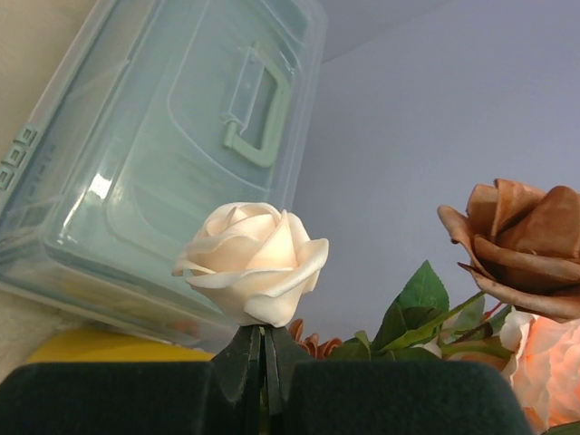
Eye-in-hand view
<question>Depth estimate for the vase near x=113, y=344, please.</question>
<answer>about 31.9 cm</answer>
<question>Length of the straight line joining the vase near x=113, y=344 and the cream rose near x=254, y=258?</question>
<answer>about 26.6 cm</answer>
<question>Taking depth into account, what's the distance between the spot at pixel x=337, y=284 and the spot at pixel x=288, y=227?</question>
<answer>about 34.9 cm</answer>
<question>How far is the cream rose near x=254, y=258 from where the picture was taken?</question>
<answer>about 11.1 cm</answer>
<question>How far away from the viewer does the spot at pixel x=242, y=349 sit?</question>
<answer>about 9.7 cm</answer>
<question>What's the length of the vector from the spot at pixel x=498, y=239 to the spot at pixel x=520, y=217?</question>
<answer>about 1.0 cm</answer>
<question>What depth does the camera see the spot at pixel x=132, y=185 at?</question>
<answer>about 24.9 cm</answer>
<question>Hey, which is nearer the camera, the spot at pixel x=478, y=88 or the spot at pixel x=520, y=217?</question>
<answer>the spot at pixel x=520, y=217</answer>
